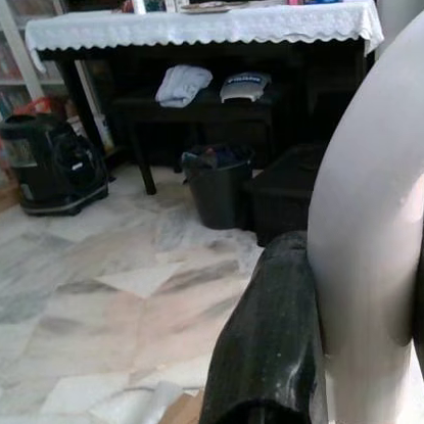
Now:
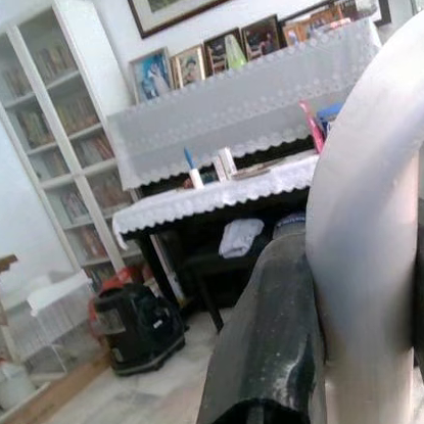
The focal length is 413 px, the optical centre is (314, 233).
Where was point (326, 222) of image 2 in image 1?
moved
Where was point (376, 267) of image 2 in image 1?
moved
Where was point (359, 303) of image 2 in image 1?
moved
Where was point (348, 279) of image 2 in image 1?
moved
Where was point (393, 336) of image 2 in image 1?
on the gripper
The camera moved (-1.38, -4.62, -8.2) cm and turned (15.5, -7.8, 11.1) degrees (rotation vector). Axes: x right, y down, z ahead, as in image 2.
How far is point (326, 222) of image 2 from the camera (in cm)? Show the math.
Same point in image 1: it moved, so can't triangulate
Depth ≈ 7.0 cm
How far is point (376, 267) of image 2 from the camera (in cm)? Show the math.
Same point in image 1: it moved, so can't triangulate
Depth ≈ 6.9 cm
